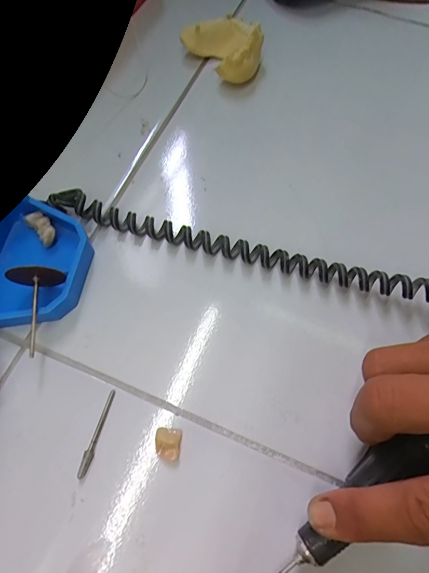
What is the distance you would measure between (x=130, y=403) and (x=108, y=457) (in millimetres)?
29

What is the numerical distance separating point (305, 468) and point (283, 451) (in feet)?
0.044

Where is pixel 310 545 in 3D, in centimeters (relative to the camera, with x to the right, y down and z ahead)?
(4.3, 11.4, 15.4)

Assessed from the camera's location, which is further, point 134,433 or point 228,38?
point 228,38

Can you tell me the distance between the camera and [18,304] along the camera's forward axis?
0.696 feet

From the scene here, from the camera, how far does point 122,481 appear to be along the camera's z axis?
0.594ft

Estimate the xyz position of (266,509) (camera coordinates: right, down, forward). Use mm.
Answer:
(26, 111, 174)

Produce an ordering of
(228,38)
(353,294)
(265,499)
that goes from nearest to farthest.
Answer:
1. (265,499)
2. (353,294)
3. (228,38)

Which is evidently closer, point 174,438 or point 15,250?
point 174,438

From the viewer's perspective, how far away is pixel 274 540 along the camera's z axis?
0.550 ft

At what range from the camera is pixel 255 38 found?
276 mm

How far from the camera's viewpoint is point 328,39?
0.410 m

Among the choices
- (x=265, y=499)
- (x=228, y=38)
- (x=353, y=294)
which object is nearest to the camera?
(x=265, y=499)

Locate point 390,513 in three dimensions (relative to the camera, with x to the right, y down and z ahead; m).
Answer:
(0.067, 0.087, 0.133)

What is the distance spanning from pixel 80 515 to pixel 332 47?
0.513m

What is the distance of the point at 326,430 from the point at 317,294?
79mm

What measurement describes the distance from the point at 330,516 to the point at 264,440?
4.7cm

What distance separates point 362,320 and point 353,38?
0.356m

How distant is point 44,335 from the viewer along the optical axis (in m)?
0.207

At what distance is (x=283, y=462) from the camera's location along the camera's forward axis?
0.183 metres

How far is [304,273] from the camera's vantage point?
21.4 centimetres

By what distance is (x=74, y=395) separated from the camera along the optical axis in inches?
7.64

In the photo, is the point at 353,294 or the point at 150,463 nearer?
the point at 150,463
